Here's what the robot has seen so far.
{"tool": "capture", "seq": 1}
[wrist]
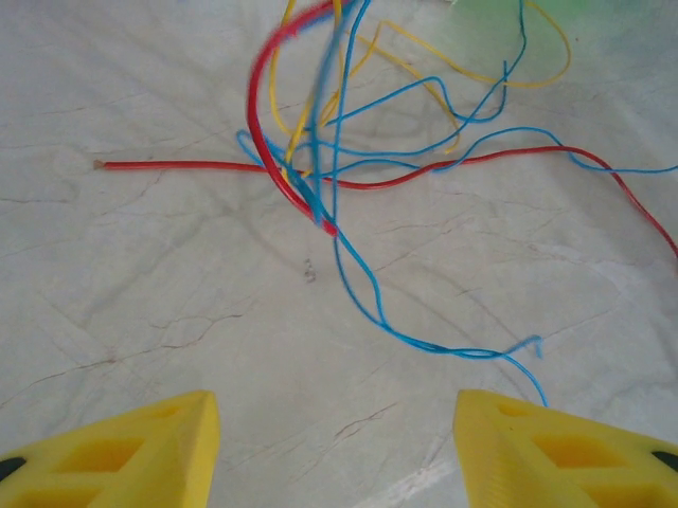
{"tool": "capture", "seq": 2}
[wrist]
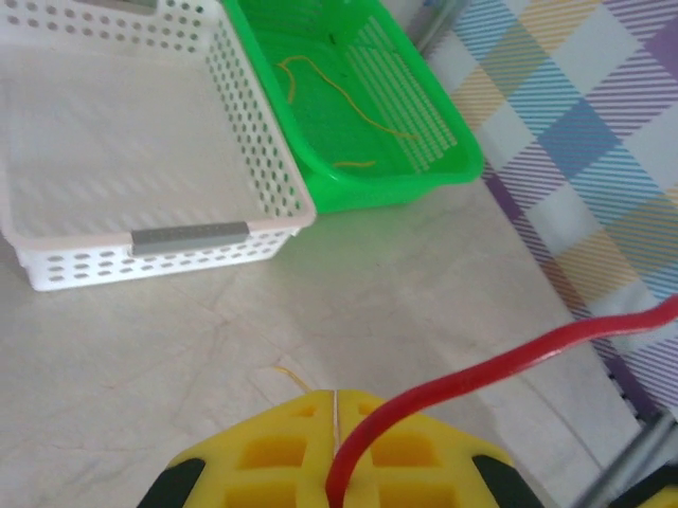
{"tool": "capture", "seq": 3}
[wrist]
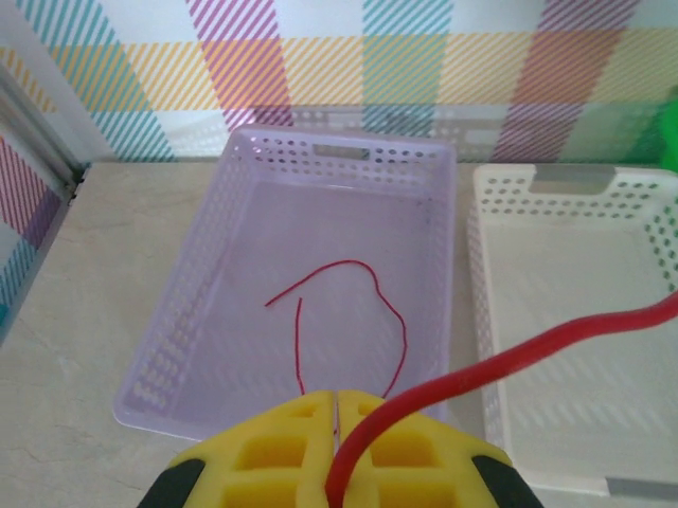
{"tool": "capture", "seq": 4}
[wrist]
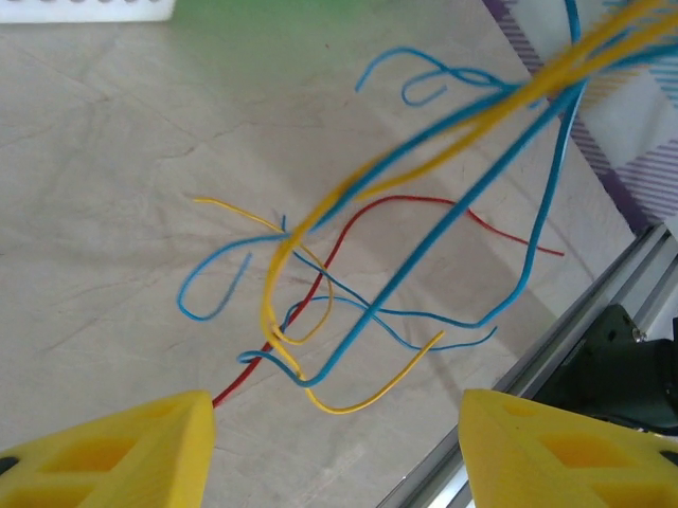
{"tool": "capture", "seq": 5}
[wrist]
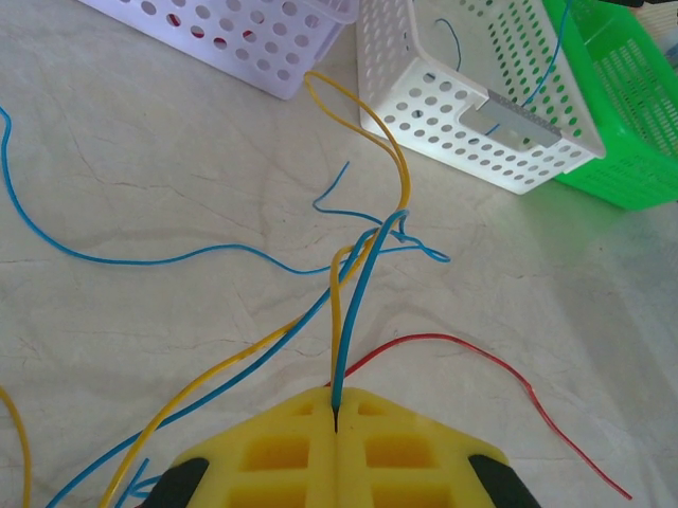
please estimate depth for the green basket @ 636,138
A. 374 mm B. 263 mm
A. 374 mm
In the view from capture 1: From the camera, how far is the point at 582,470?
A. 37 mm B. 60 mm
B. 60 mm
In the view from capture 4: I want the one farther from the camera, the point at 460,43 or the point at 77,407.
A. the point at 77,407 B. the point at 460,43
B. the point at 460,43
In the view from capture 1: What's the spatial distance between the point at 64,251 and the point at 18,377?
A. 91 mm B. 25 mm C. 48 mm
C. 48 mm
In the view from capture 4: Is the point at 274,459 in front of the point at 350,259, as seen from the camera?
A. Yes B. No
A. Yes
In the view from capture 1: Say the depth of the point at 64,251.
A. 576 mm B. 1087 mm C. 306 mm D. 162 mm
D. 162 mm
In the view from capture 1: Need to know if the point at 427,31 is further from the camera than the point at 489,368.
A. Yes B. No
A. Yes
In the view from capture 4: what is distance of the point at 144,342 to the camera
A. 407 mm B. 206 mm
B. 206 mm
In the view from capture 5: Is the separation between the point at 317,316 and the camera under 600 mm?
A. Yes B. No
A. Yes
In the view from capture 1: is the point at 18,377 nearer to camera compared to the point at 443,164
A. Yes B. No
A. Yes
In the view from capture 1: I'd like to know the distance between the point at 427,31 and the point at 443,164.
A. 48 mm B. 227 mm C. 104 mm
C. 104 mm
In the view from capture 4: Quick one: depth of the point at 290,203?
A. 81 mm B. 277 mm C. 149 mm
B. 277 mm
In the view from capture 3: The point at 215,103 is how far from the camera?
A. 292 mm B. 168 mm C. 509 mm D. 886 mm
C. 509 mm
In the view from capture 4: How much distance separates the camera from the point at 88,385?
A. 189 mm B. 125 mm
A. 189 mm
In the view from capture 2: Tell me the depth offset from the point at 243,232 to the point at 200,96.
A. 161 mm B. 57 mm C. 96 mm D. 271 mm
A. 161 mm
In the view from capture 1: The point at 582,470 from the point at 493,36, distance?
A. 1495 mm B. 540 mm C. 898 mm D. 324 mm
D. 324 mm
